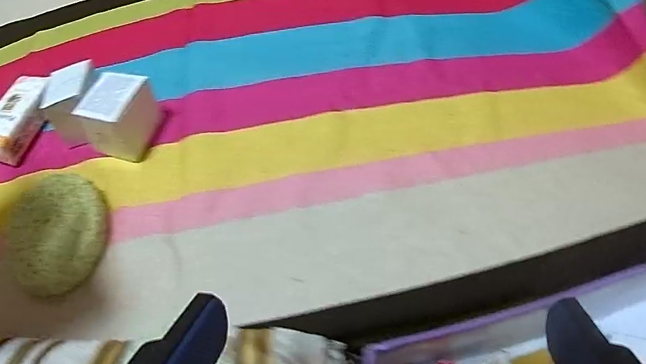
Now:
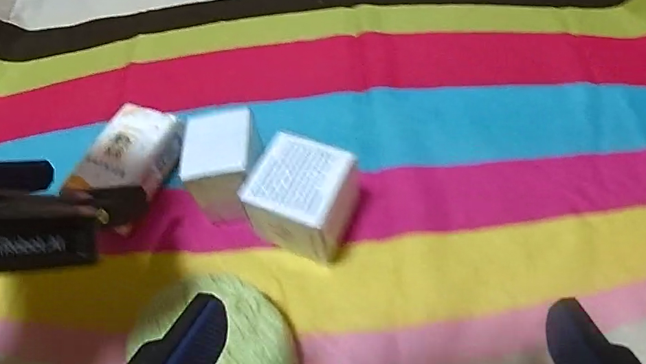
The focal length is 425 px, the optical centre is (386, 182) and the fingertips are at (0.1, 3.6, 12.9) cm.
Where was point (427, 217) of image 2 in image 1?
[210, 123]
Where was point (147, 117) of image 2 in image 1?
[33, 81]
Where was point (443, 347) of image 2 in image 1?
[207, 211]
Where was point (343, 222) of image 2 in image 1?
[150, 132]
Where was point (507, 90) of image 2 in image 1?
[301, 30]
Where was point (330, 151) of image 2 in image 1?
[134, 77]
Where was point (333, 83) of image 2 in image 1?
[165, 43]
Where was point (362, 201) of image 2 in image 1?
[166, 118]
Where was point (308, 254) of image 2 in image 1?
[124, 156]
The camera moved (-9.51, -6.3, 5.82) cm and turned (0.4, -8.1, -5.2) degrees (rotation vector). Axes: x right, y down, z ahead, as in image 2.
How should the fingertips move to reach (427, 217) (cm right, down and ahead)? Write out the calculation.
In image 1: (210, 123)
Lens distortion: too large to triangulate
Estimated depth ≈ 21.5 cm
Right of the camera = (x − centre x) × depth ÷ focal length = (427 − 386) × 21.5 ÷ 425 = 2.1 cm
Down from the camera = (y − centre y) × depth ÷ focal length = (217 − 182) × 21.5 ÷ 425 = 1.8 cm
From the fingertips = (right, down, depth) − fingertips = (2.1, 1.8, 21.5) − (0.1, 3.6, 12.9) = (2.0, -1.8, 8.6) cm
Between the fingers? no
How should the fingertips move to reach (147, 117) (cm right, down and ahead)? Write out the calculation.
In image 1: (33, 81)
Lens distortion: too large to triangulate
Estimated depth ≈ 21.7 cm
Right of the camera ≈ -13.9 cm
Down from the camera ≈ -3.8 cm
From the fingertips = (right, down, depth) − fingertips = (-13.9, -3.8, 21.7) − (0.1, 3.6, 12.9) = (-14.0, -7.4, 8.8) cm
Between the fingers? no
